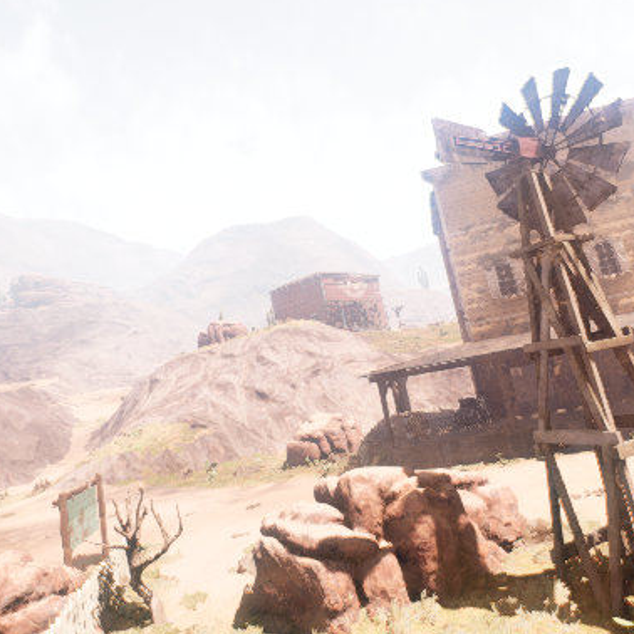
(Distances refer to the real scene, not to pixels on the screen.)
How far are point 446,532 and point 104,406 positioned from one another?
52.1m

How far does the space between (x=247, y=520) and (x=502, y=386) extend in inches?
385

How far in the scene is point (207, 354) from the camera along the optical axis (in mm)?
41708

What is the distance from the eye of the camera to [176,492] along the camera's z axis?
25070 mm

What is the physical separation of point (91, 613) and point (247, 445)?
22.4m

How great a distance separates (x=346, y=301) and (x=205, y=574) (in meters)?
43.0

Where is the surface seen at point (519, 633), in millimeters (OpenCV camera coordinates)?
(2775, 4327, 7919)

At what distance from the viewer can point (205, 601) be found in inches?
440

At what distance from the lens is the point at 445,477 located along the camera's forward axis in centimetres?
1069

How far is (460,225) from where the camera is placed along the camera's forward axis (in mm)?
23794

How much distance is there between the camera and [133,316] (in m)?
74.8

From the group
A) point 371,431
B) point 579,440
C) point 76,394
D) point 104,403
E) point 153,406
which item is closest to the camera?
point 579,440

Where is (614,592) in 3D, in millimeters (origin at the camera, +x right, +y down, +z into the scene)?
(4107, 3781, 7934)

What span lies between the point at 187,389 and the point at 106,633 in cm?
2862

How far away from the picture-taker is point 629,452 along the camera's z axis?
776 cm

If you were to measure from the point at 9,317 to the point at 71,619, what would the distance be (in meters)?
71.5

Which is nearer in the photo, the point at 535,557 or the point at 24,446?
the point at 535,557

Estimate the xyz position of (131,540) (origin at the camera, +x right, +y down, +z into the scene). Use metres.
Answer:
(-3.47, 4.13, 10.30)

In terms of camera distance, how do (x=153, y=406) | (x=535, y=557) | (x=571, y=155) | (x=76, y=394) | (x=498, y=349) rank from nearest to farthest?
1. (x=571, y=155)
2. (x=535, y=557)
3. (x=498, y=349)
4. (x=153, y=406)
5. (x=76, y=394)

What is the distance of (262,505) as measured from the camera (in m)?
19.1

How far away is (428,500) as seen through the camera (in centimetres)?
975

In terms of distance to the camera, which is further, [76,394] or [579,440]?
[76,394]
